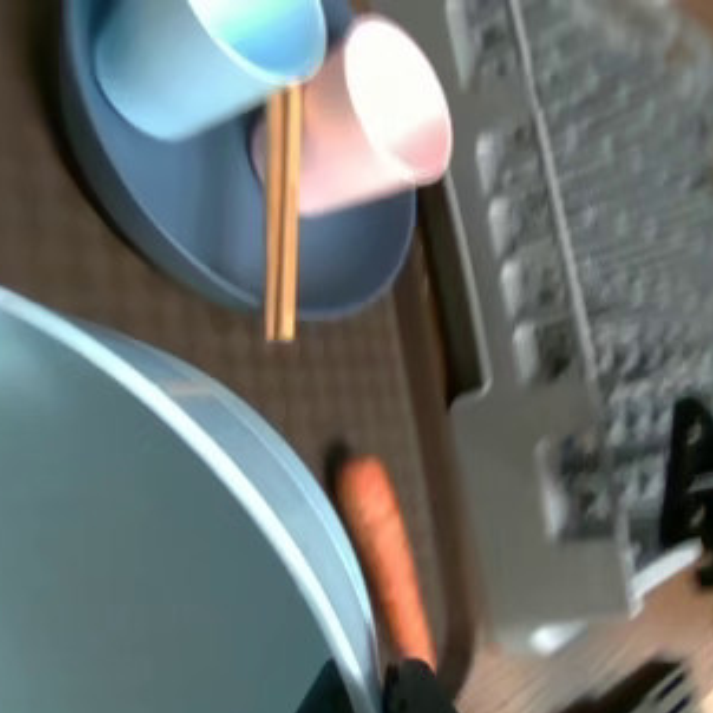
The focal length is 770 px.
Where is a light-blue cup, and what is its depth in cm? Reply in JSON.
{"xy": [197, 57], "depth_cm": 29.4}
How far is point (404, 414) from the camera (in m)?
0.465
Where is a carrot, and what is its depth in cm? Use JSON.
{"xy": [364, 485], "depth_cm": 39.4}
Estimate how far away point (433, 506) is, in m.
0.467
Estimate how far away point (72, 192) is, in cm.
32.5
